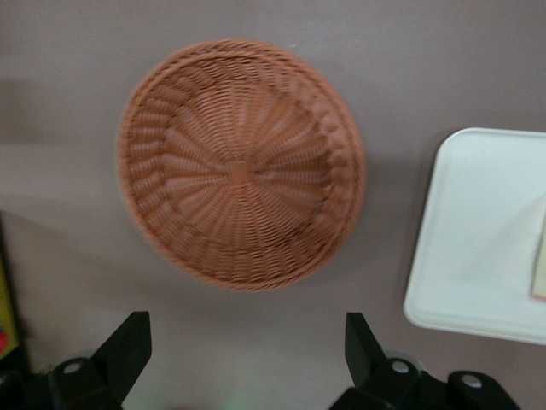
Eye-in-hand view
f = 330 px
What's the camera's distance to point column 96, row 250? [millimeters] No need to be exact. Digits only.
514
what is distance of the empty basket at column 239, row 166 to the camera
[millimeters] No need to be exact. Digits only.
417
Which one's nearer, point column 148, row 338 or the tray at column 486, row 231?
point column 148, row 338
